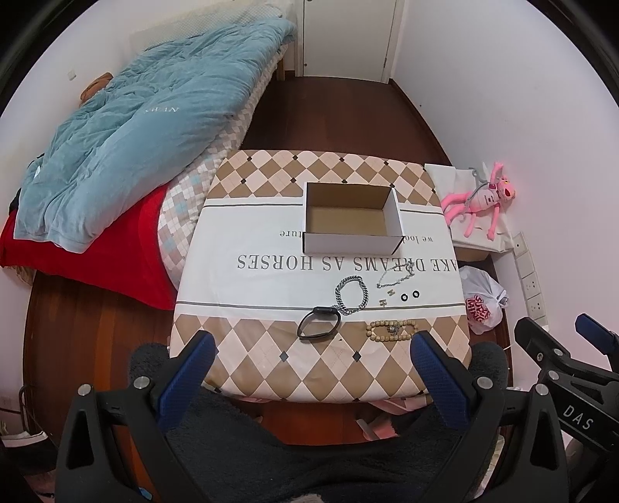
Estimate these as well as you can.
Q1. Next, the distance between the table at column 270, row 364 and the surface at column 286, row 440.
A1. approximately 20.1 in

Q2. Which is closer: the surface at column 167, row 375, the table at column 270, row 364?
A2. the surface at column 167, row 375

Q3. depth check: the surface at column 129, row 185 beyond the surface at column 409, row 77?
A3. nope

